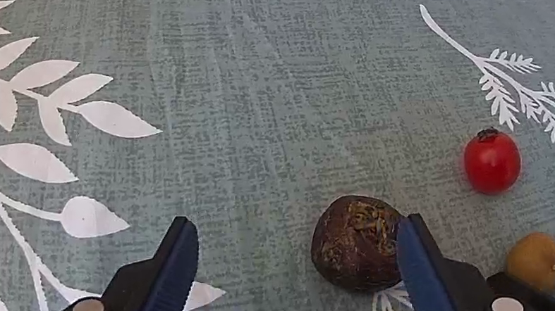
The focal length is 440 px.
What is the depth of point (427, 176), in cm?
19.7
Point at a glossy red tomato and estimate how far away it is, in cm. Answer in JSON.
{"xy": [491, 158], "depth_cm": 18.4}
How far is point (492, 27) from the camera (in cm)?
29.0
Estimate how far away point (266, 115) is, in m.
0.207
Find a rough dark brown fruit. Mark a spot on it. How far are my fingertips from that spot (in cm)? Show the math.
Where the fingertips would meet: pixel (296, 226), depth ≈ 13.1 cm
Rough dark brown fruit: pixel (355, 234), depth ≈ 14.7 cm
Ahead = object depth − fingertip depth = 14.7 − 13.1 = 1.6 cm
Right of the fingertips ≈ 2.0 cm
Down from the fingertips ≈ 0.8 cm
Distance = √(ahead² + right² + down²) = √(1.6² + 2.0² + 0.8²) = 2.7 cm
